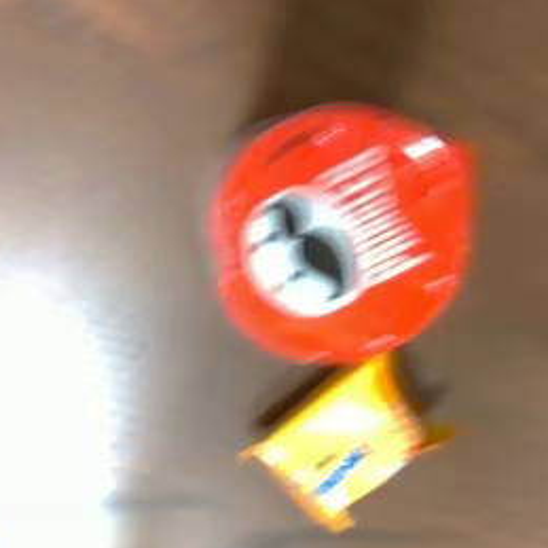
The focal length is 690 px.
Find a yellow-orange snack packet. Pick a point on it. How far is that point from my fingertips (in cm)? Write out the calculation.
Where the fingertips would meet: at (282, 519), depth ≈ 9.5 cm
Yellow-orange snack packet: at (354, 434), depth ≈ 28.2 cm
Ahead = object depth - fingertip depth = 28.2 - 9.5 = 18.7 cm
Right of the fingertips ≈ 2.7 cm
Down from the fingertips ≈ 3.1 cm
Straight-line distance = √(ahead² + right² + down²) = √(18.7² + 2.7² + 3.1²) = 19.1 cm
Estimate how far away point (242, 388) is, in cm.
29.9
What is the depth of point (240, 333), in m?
0.29
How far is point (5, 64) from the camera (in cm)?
25.9
